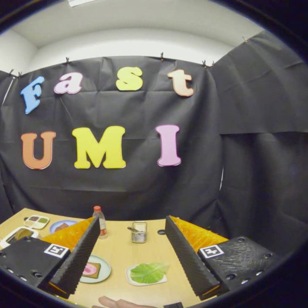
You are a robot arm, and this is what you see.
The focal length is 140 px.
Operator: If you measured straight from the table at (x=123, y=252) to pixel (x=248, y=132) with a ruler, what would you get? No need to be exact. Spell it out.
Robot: Ninety-nine centimetres
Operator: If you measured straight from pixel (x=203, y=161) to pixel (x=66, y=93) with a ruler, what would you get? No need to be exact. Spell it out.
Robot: One hundred sixteen centimetres
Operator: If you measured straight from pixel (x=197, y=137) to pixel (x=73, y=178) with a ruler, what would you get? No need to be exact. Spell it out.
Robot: Ninety-two centimetres
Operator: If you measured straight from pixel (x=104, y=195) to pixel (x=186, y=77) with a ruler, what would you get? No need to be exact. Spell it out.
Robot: One hundred nineteen centimetres
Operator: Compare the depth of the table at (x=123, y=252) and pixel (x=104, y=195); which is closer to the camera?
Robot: The table at (x=123, y=252)
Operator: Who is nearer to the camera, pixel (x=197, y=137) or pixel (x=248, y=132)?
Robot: Pixel (x=248, y=132)
